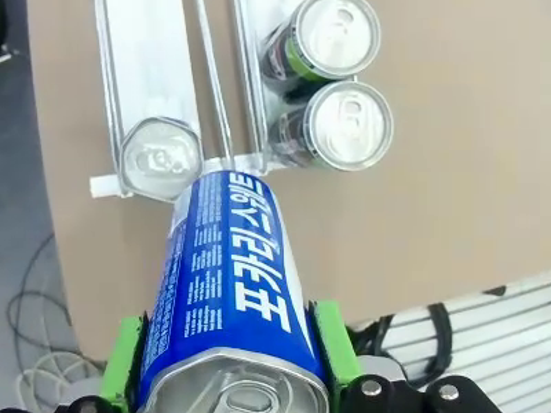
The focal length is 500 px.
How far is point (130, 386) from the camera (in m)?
0.115
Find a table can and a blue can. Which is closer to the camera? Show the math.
Table can: at (342, 130), depth ≈ 29.2 cm
Blue can: at (232, 398), depth ≈ 11.2 cm
Comparison: 11.2 < 29.2
Answer: blue can
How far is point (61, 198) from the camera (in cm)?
42.5
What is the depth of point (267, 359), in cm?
10.6
